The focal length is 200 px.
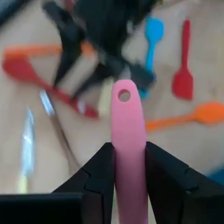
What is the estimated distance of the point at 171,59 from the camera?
0.41m

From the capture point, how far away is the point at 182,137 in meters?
0.34

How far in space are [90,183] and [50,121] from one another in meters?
0.28

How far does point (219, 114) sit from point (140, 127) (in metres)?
0.32

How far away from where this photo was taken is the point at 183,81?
1.264 ft

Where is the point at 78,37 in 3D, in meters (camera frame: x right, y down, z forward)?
(-0.044, -0.098, 0.262)

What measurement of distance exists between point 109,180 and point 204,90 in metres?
0.36

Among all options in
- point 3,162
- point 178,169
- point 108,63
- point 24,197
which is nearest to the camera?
point 24,197

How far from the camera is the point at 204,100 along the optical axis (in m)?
0.37

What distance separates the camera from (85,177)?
67 millimetres

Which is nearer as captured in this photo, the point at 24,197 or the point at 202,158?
the point at 24,197

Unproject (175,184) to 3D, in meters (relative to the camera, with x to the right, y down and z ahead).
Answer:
(0.020, 0.023, 0.064)

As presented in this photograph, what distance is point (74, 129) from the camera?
32.7 cm

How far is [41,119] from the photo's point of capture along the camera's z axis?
32.7 centimetres

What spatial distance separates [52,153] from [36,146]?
2.8 cm

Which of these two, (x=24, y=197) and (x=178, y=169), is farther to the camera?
(x=178, y=169)

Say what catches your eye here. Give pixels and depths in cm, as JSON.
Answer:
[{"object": "pink spatula", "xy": [129, 146], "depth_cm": 9.9}]

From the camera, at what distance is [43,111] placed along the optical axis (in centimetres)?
33.3
